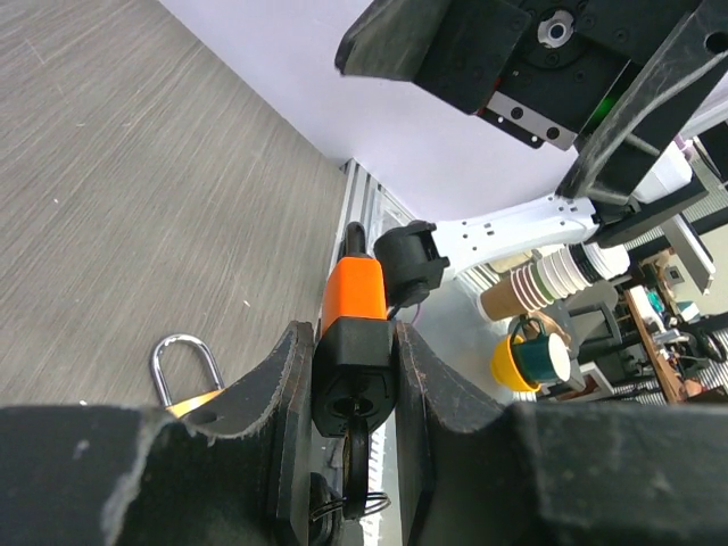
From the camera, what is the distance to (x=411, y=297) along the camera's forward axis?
20.34 inches

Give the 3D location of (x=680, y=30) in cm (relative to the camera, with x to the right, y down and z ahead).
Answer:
(11.0, -8.6, 15.5)

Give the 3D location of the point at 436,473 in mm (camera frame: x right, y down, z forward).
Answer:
(10, 27, 61)

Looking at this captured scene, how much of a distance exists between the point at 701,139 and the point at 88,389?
3.365ft

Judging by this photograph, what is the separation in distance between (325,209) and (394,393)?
22.57 inches

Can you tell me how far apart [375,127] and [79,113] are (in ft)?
1.493

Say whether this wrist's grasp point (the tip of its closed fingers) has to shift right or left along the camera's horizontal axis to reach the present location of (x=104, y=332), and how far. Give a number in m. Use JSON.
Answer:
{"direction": "left", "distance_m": 0.205}

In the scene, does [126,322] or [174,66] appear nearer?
[126,322]

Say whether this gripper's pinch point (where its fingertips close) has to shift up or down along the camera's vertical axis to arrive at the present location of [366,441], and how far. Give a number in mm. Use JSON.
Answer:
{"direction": "down", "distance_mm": 26}

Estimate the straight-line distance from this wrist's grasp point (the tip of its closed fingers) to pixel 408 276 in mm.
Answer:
357

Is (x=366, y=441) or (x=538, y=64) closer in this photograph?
(x=366, y=441)

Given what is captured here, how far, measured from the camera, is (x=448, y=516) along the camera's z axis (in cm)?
6.3

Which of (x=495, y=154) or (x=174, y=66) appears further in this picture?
(x=495, y=154)

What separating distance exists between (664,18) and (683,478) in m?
0.212

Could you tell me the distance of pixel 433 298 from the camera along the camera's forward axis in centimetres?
80.2

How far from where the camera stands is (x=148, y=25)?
0.557m

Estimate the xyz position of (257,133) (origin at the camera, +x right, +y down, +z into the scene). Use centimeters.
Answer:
(-15.2, -20.1, 63.0)

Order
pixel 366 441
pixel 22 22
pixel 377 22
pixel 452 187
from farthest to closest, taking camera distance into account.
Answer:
pixel 452 187
pixel 22 22
pixel 377 22
pixel 366 441

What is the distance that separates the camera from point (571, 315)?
184.6 centimetres

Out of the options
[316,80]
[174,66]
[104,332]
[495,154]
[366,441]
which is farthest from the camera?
[495,154]

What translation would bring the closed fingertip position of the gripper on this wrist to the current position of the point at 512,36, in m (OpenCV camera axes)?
(0.071, -0.127, 0.053)

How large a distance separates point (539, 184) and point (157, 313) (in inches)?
27.55

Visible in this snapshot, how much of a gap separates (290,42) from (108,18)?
0.244m

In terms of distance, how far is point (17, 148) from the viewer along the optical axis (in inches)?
14.45

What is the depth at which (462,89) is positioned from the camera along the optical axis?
0.218 metres

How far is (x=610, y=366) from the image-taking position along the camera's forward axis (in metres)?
3.382

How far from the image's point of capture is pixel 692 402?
7.794ft
